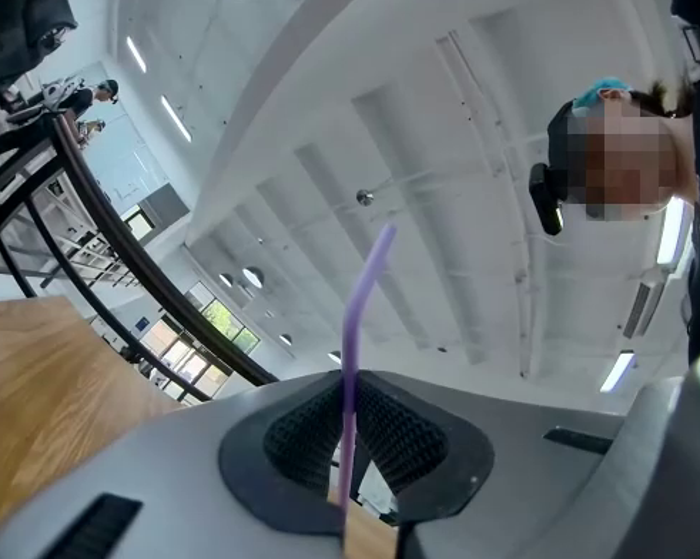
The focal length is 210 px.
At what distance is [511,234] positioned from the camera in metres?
2.27

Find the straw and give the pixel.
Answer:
[367,293]

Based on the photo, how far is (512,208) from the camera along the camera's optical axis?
2036mm

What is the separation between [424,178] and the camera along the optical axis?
2.51 meters

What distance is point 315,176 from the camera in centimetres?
351.0

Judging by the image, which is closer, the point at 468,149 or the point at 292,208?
the point at 468,149

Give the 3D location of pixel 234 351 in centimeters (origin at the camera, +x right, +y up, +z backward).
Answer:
(-46.4, -29.5, -78.8)

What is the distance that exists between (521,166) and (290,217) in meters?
4.23

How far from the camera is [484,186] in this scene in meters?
2.10

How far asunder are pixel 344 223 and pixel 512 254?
2.75m

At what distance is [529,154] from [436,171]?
3.473 ft

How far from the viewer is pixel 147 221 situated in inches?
154.70

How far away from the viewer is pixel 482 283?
10.117ft

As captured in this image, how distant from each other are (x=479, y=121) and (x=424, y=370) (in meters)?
5.46

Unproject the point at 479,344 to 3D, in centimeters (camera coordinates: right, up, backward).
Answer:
(275.2, -139.7, -411.4)

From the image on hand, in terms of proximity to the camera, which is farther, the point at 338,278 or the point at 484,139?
the point at 338,278

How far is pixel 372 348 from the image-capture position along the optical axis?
21.383 ft

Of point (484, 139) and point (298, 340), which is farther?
point (298, 340)
